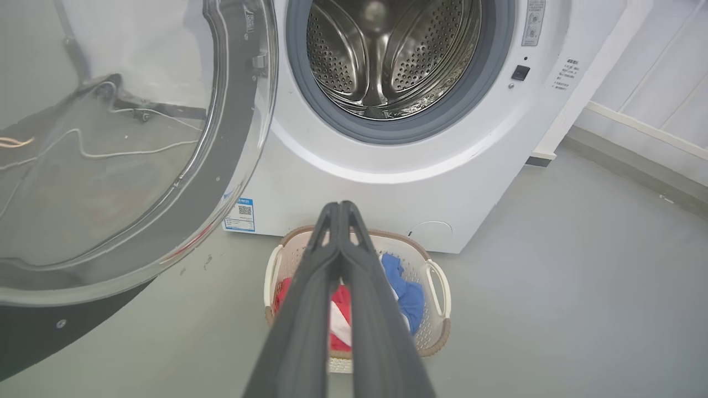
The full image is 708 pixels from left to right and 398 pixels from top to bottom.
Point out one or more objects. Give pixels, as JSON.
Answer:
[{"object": "thin pale cable", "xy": [112, 155]}]

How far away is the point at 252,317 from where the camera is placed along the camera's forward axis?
0.531 meters

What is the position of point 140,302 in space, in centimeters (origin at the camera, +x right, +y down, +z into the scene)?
(-41.1, 21.7, 51.7)

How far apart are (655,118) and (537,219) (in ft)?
3.651

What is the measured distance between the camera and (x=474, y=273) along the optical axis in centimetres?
71.1

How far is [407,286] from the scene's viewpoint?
1.620ft

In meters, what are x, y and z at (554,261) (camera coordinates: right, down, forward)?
(0.607, 0.211, 0.799)

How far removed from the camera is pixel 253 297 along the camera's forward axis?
0.560 metres

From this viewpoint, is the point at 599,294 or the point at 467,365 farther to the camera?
the point at 599,294

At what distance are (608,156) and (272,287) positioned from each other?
6.102ft

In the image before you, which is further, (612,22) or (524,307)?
(524,307)

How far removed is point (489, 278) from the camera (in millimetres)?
709

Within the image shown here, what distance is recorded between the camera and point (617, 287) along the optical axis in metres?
0.756

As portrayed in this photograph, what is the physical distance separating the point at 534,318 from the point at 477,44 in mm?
629

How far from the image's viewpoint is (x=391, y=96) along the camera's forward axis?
83.2 cm

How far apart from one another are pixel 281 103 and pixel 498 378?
0.665 m

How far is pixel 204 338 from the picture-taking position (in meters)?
0.489

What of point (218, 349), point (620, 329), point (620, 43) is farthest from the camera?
point (620, 43)
